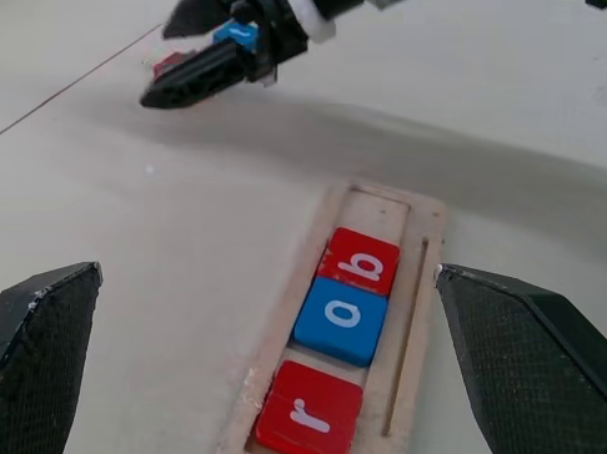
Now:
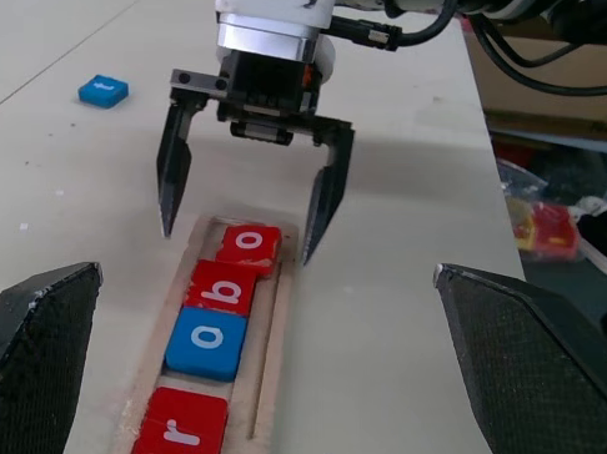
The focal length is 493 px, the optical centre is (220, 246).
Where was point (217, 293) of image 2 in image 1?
[356, 266]
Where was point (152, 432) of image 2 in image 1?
[277, 408]
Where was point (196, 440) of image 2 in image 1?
[325, 427]
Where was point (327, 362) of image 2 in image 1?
hidden
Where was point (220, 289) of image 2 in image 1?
[359, 263]
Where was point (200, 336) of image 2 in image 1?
[334, 311]
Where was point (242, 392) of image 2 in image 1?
[378, 381]
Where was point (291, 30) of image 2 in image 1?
moved
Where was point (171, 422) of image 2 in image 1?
[299, 401]
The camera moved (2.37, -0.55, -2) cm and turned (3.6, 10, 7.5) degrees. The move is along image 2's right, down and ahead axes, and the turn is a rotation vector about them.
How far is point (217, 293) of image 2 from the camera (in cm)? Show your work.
Match in image 1: (356, 266)
Lens distortion: small
Without the rotation = (356, 266) rotated by (-3.6, -10, -7.5) degrees = (271, 284)
Parallax in x = 271 - 217 = 54 px
Pixels from centre = 271 - 220 = 51 px
Depth = (focal length × move right - pixels from centre × move ahead) / parallax = (493 × 2.37 - 51 × (-2)) / 54 = (1168.41 - (-102)) / 54 = 1270.41 / 54 = 23.5 cm
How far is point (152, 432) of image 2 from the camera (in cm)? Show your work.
Match in image 1: (277, 408)
Lens distortion: small
Without the rotation = (277, 408) rotated by (-3.6, -10, -7.5) degrees = (214, 438)
Parallax in x = 214 - 152 = 62 px
Pixels from centre = 214 - 220 = -6 px
Depth = (focal length × move right - pixels from centre × move ahead) / parallax = (493 × 2.37 - (-6) × (-2)) / 62 = (1168.41 - 12) / 62 = 1156.41 / 62 = 18.7 cm
